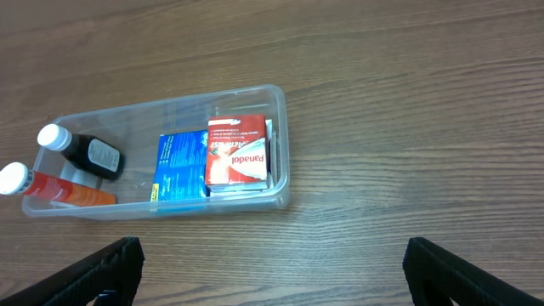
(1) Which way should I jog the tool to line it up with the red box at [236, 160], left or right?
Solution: left
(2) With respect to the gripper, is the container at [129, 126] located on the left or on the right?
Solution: left
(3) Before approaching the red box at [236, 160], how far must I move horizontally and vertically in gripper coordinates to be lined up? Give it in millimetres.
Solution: left: 39, down: 71
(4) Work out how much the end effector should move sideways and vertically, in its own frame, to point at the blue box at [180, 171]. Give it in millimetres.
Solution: left: 120, down: 105
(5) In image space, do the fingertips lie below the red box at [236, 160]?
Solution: yes
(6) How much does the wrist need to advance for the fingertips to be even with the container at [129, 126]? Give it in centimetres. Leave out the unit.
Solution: 29.5
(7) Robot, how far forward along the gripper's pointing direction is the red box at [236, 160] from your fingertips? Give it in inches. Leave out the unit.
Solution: 8.5
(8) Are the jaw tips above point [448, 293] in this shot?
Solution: yes
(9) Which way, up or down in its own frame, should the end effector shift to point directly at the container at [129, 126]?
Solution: down
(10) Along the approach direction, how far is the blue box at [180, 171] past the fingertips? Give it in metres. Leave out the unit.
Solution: 0.251
